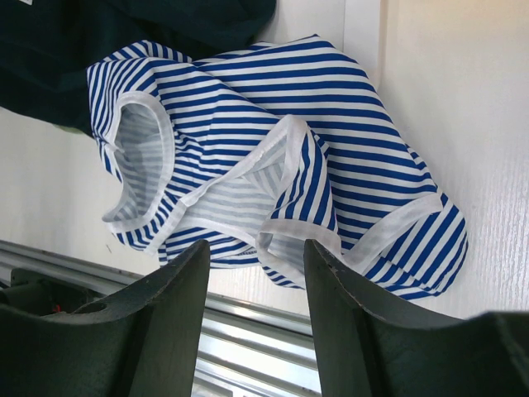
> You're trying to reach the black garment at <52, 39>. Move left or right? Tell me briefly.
For alignment with the black garment at <52, 39>, the direction of travel is left.
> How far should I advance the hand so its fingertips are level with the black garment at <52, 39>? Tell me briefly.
The gripper's remaining advance to be level with the black garment at <52, 39> is 11.2 inches.
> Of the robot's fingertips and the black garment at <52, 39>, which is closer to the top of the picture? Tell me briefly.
The black garment at <52, 39> is closer to the top edge than the robot's fingertips.
